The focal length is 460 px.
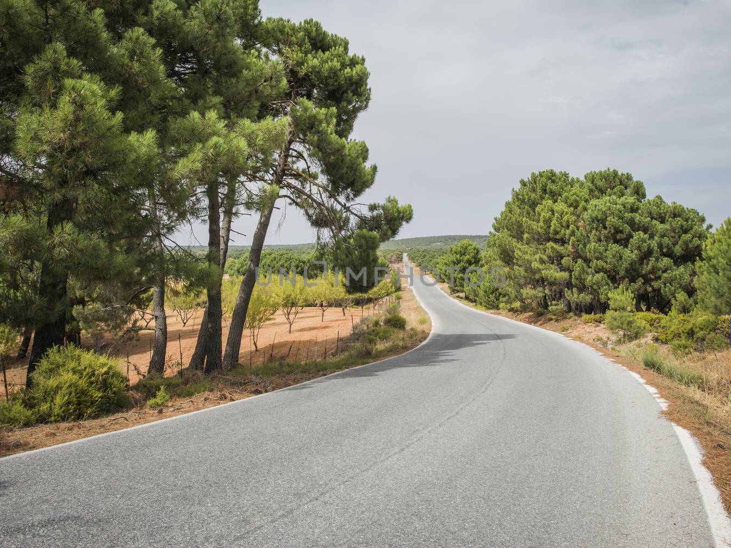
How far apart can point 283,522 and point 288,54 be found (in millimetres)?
13584

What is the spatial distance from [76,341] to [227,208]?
5.42m

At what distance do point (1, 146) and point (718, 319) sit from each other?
58.6 feet

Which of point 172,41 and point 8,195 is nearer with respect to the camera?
point 8,195

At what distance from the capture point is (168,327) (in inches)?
1999

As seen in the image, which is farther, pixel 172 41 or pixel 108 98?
pixel 172 41

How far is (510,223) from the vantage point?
35104mm

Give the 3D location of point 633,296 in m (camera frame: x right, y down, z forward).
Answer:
(13.16, 1.12, 22.35)

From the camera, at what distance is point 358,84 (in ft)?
46.9

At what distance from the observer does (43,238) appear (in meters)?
5.98

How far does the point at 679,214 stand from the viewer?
23807mm

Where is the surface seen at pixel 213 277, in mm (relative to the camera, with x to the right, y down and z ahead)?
(-2777, 58, 8590)

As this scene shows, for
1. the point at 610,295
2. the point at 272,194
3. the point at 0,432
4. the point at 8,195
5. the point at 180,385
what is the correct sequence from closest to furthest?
the point at 0,432 → the point at 8,195 → the point at 180,385 → the point at 272,194 → the point at 610,295

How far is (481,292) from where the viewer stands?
45.7 metres

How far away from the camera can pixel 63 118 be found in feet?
18.8

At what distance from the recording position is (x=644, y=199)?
29620 millimetres

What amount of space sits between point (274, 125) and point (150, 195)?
3.84 meters

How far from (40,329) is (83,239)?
2503 millimetres

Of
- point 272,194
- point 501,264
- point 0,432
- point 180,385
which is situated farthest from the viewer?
point 501,264

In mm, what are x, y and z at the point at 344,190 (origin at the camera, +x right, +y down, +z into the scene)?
(-619, -2495, 13812)

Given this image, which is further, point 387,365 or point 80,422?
point 387,365

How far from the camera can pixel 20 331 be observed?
7.73 metres

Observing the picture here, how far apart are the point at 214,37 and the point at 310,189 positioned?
5.12 meters
